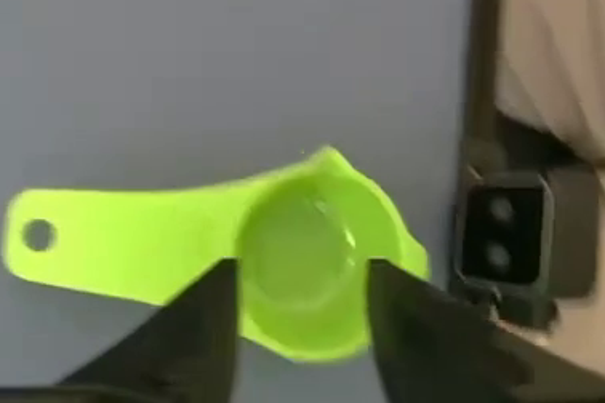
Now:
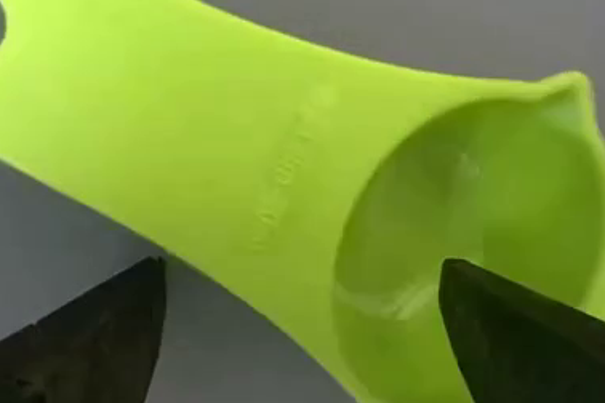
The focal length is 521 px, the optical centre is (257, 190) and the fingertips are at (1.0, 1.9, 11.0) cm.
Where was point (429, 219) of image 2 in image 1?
[314, 240]
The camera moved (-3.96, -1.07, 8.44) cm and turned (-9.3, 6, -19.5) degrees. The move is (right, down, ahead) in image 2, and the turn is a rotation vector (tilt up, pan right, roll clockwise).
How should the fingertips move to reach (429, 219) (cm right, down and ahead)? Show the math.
Same point in image 1: (314, 240)
Lens distortion: small
Corrected for the turn = (314, 240) rotated by (9.3, -6, 19.5) degrees = (254, 164)
Parallax in x = 254 − 429 = -175 px
Pixels from centre = 254 − 257 = -3 px
Depth = (focal length × move right − pixels from centre × move ahead) ÷ parallax = (521 × (-3.96) − (-3) × 8.44) ÷ (-175) = (-2063.16 − (-25.32)) ÷ (-175) = -2037.84 ÷ (-175) = 11.6 cm
Right of the camera = (x − centre x) × depth ÷ focal length = (429 − 257) × 11.6 ÷ 521 = 3.8 cm
Down from the camera = (y − centre y) × depth ÷ focal length = (219 − 190) × 11.6 ÷ 521 = 0.6 cm
From the fingertips = (right, down, depth) − fingertips = (3.8, 0.6, 11.6) − (1.0, 1.9, 11.0) = (2.8, -1.3, 0.6) cm
Between the fingers? maybe
